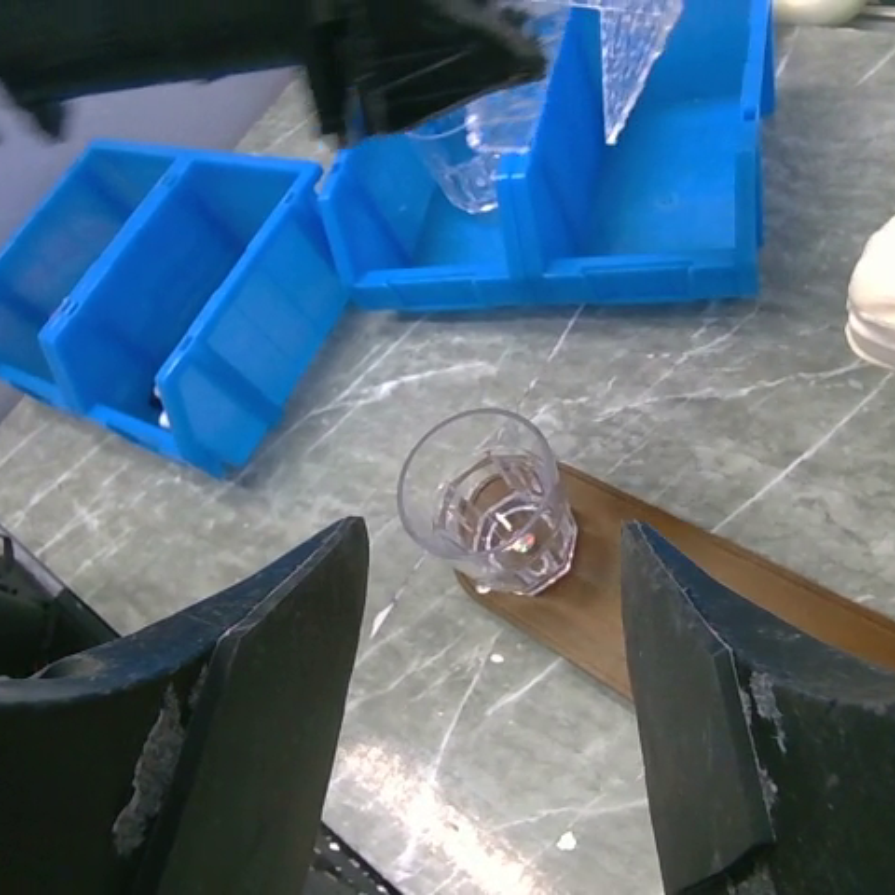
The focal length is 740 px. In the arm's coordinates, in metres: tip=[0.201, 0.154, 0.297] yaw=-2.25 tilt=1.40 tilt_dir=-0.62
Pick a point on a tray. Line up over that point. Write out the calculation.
Tray: at (573, 619)
Spot straight below the gripper: (697, 733)
Offset right in the picture ≈ -0.060 m
Offset up in the picture ≈ 0.060 m
Picture right, in the arm's axes = (cos(yaw), sin(yaw)) = (cos(-2.25), sin(-2.25)) = (-0.628, -0.778)
Picture up, in the arm's axes = (-sin(yaw), cos(yaw)) = (0.778, -0.628)
Move = offset right · picture right + offset up · picture up = -0.060 · (-0.628, -0.778) + 0.060 · (0.778, -0.628) = (0.084, 0.009) m
Target = tip + move = (0.201, 0.154) + (0.084, 0.009) = (0.285, 0.163) m
Distance to move = √(0.084² + 0.009²) = 0.084 m
Lined up before moving (within 0.02 m)? 0.084 ≥ 0.02, so no
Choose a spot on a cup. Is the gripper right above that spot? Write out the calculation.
Cup: at (483, 502)
Spot straight below the gripper: (697, 733)
Offset right in the picture ≈ -0.106 m
Offset up in the picture ≈ 0.128 m
Picture right, in the arm's axes = (cos(yaw), sin(yaw)) = (cos(-2.25), sin(-2.25)) = (-0.628, -0.778)
Picture up, in the arm's axes = (-sin(yaw), cos(yaw)) = (0.778, -0.628)
Move = offset right · picture right + offset up · picture up = -0.106 · (-0.628, -0.778) + 0.128 · (0.778, -0.628) = (0.166, 0.002) m
Target = tip + move = (0.201, 0.154) + (0.166, 0.002) = (0.367, 0.156) m
Distance to move = √(0.166² + 0.002²) = 0.166 m
Lined up (within 0.02 m)? 0.166 ≥ 0.02, so no
